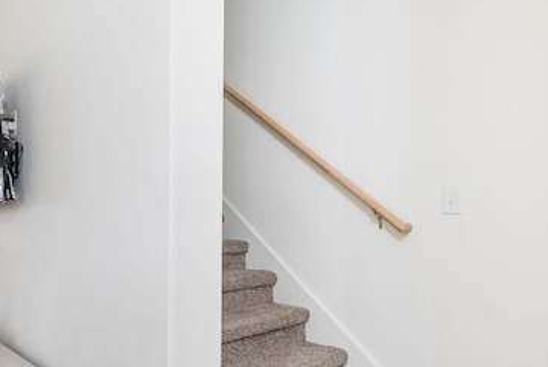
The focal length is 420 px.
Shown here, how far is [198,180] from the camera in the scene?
114cm

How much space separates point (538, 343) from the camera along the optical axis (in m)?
1.40

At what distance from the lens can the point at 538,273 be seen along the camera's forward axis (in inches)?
56.3

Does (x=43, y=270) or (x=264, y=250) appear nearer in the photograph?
(x=43, y=270)

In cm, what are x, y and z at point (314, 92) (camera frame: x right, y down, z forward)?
(22, -47, 226)

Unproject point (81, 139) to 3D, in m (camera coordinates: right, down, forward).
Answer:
(-0.62, -0.13, 1.46)

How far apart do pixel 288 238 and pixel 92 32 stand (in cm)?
131

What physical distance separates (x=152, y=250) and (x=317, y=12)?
1.68 meters

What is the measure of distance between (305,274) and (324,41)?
122cm

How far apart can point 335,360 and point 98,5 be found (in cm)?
166

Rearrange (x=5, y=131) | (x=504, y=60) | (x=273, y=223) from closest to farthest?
(x=504, y=60)
(x=5, y=131)
(x=273, y=223)

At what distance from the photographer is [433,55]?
5.94ft

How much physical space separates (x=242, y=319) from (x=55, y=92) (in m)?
1.17

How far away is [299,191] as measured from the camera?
7.44 ft

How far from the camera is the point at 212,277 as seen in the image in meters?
1.15

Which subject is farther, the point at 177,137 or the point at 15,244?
the point at 15,244

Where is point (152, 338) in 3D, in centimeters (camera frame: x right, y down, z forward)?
(-31, 41, 108)

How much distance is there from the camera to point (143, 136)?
118 cm

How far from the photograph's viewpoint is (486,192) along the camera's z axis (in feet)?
5.24

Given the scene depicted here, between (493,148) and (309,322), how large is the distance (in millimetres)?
1212

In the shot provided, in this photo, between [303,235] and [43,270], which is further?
[303,235]

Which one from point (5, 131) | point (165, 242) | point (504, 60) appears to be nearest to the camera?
point (165, 242)

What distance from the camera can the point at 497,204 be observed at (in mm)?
1560
